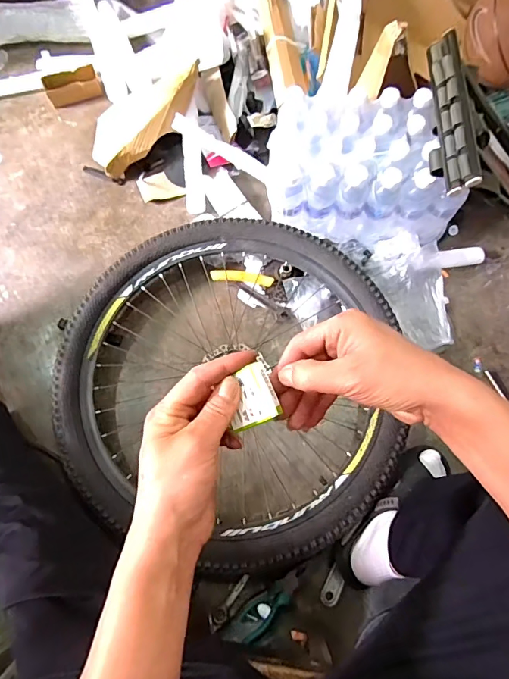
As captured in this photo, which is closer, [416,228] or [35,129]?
[416,228]

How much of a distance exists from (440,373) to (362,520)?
0.509 meters

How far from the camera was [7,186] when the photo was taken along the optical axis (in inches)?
40.11

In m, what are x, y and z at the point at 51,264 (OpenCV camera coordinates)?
(-0.452, -0.167, 0.954)

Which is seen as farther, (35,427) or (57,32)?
(57,32)

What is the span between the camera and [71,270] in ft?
3.104

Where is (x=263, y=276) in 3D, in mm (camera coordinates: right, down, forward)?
(19, -128, 876)

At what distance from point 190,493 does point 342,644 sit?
23.90 inches

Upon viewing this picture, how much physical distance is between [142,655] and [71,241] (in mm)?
884

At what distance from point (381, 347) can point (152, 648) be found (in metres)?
0.255

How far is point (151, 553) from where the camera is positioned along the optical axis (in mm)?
289

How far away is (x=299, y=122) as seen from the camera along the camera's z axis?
82.7cm

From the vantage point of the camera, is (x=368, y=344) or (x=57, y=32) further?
(x=57, y=32)

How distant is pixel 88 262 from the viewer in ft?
3.114

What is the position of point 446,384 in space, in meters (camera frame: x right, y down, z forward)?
(0.135, 0.032, 0.300)

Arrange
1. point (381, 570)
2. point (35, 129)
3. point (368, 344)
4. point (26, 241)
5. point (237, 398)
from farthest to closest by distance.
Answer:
point (35, 129), point (26, 241), point (381, 570), point (237, 398), point (368, 344)

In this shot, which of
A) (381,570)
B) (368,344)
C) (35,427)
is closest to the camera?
(368,344)

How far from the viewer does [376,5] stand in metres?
1.058

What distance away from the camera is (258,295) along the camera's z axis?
902 millimetres

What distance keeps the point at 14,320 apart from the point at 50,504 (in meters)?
0.452

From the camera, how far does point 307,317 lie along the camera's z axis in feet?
2.918

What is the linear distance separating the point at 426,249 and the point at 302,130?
34.4cm

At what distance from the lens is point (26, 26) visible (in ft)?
3.585
